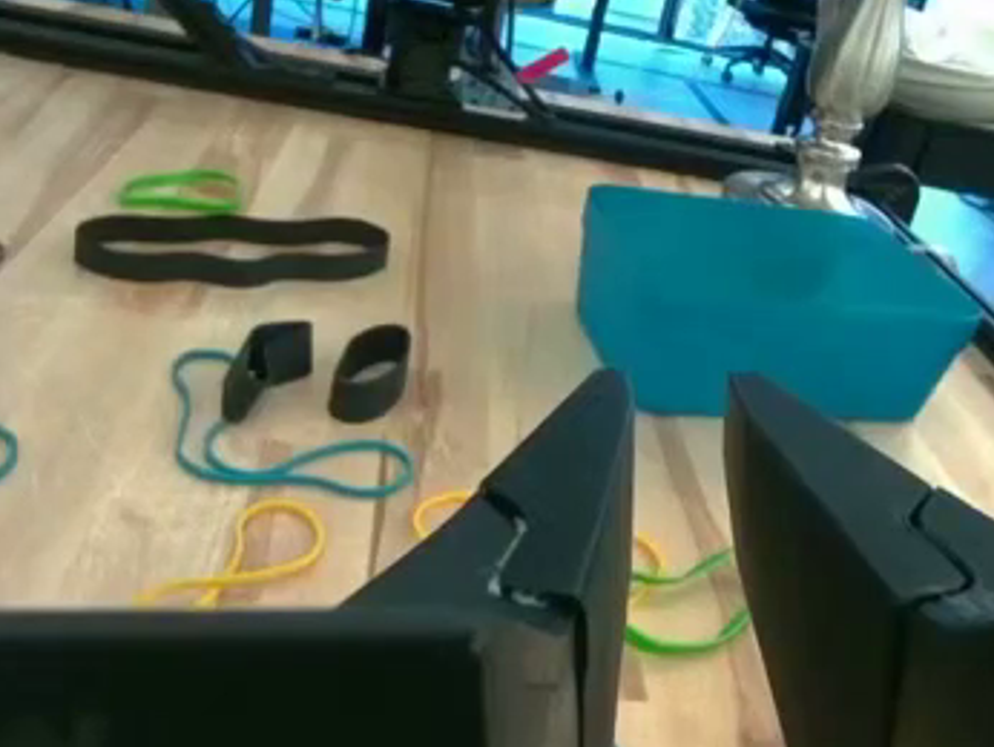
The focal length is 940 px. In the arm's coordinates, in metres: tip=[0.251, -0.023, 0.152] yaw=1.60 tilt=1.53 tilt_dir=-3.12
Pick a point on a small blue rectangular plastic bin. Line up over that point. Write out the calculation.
Small blue rectangular plastic bin: at (874, 337)
Spot straight below the gripper: below the picture
Offset right in the picture ≈ 0.139 m
Offset up in the picture ≈ 0.300 m
Picture right, in the arm's axes = (cos(yaw), sin(yaw)) = (cos(1.60), sin(1.60)) = (-0.029, 1.000)
Picture up, in the arm's axes = (-sin(yaw), cos(yaw)) = (-1.000, -0.029)
Move = offset right * picture right + offset up * picture up = 0.139 * (-0.029, 1.000) + 0.300 * (-1.000, -0.029) = (-0.304, 0.130) m
Target = tip + move = (0.251, -0.023) + (-0.304, 0.130) = (-0.053, 0.107) m
Length of the move = sqrt((-0.304)^2 + 0.130^2) = 0.331 m
Lined up already (within 0.02 m)? 0.331 >= 0.02, so no
